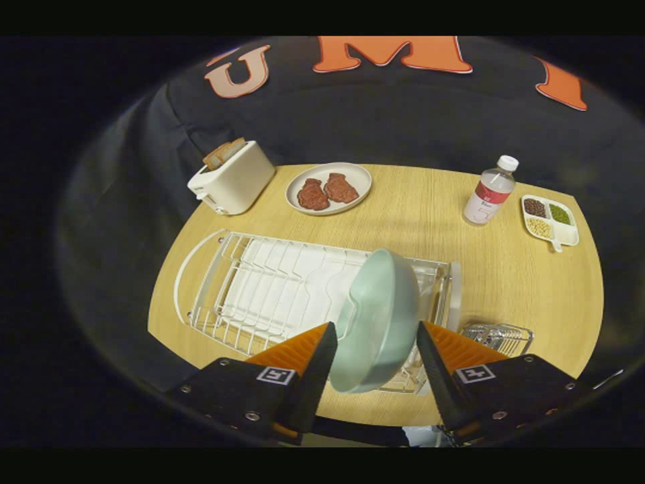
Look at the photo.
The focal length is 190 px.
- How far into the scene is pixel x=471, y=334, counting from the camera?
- 20.4 centimeters
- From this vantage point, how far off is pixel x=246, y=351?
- 32.3 centimeters
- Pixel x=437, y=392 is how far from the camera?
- 6.6 centimeters
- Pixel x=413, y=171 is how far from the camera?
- 42.4 centimeters
